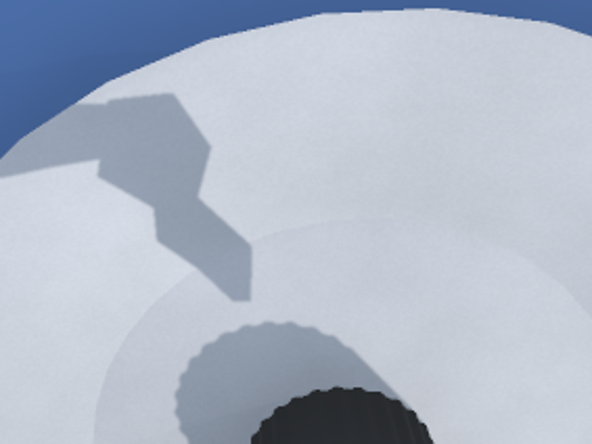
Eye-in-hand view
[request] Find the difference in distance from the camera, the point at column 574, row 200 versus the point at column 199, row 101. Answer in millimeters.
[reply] 24 millimetres
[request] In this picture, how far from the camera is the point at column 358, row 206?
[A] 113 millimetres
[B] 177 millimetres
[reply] [B] 177 millimetres
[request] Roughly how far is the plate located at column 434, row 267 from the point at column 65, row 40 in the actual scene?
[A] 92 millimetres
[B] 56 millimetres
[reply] [A] 92 millimetres
